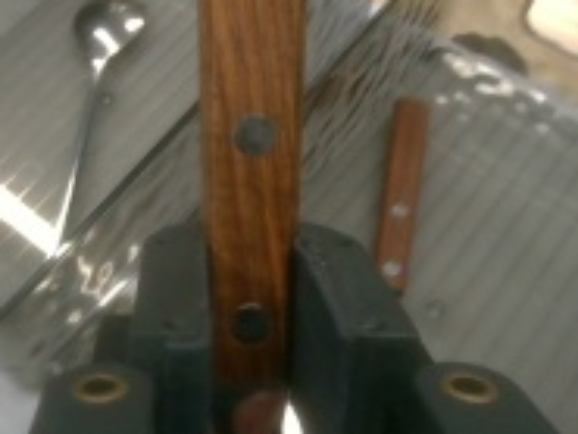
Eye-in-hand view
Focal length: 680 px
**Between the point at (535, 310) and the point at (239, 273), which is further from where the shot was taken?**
the point at (535, 310)

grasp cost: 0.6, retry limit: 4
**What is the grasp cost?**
The grasp cost is 0.6.

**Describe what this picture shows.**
A dark gripper holds a brown wooden handle with two rivets above clear, ribbed trays, where a metal spoon and another wooden handle can be seen.

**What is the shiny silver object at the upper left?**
A metal spoon

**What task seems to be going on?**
Sorting utensils into trays

